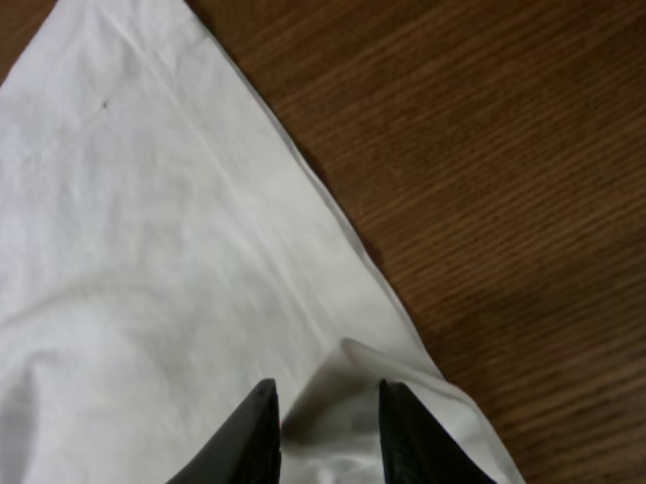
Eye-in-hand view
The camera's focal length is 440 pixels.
[request] is the point at (172, 79) nearer to camera compared to the point at (563, 77)
[reply] nope
[request] How much distance separates the camera from the point at (50, 264)? I need it in inches. Just the number.
[reply] 6.8
[request] I'm wondering how far the point at (592, 408) is from the point at (3, 291). I need it in inches. Just the number.
[reply] 8.3
[request] Find which of the point at (3, 291) and the point at (560, 274) lies farther from the camera.
[reply] point at (3, 291)
[request] Please tell me whether the point at (156, 26) or the point at (592, 408) is farther from the camera.
[reply] point at (156, 26)
